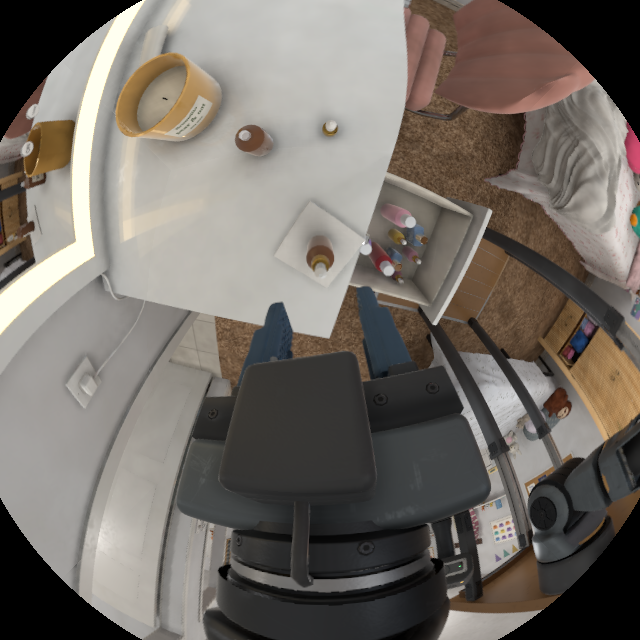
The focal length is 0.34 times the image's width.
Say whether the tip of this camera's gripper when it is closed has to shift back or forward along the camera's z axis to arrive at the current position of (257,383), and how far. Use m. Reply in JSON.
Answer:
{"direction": "back", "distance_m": 0.106}

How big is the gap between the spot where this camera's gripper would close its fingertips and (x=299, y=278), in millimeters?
166

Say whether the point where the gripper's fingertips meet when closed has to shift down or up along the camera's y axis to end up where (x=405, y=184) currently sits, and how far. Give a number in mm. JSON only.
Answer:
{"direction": "up", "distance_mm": 279}

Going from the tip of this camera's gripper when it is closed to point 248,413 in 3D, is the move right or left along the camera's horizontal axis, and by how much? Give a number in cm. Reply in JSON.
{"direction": "left", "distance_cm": 1.8}

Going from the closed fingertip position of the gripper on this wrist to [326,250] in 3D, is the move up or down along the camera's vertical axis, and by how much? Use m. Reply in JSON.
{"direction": "up", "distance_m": 0.068}

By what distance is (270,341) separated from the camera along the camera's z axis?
0.118m

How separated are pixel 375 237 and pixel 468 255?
10.15 inches

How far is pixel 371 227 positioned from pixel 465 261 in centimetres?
26.3

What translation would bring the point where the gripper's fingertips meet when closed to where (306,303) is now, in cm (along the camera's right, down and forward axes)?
(-2.3, -1.9, 17.9)

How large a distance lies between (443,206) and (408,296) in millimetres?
274

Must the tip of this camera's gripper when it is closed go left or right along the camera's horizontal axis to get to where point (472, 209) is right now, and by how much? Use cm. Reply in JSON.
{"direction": "right", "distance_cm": 36.0}

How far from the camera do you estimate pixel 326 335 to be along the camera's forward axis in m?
0.374

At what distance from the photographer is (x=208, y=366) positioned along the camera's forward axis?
5.225 feet

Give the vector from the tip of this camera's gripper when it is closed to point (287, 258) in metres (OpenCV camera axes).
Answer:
(-0.046, -0.077, 0.132)

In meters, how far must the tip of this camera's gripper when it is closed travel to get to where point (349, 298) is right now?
1.113

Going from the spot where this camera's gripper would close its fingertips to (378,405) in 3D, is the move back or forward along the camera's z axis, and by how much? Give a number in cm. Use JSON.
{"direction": "back", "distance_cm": 9.5}

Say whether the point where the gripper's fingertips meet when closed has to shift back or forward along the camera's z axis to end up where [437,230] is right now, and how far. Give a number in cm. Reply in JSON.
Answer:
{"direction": "forward", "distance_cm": 36.7}

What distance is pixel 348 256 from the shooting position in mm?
289

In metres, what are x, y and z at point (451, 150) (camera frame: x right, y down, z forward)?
(0.663, -0.854, 0.737)

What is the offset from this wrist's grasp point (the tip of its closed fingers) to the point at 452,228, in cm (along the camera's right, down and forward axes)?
(33.5, -22.6, 30.0)
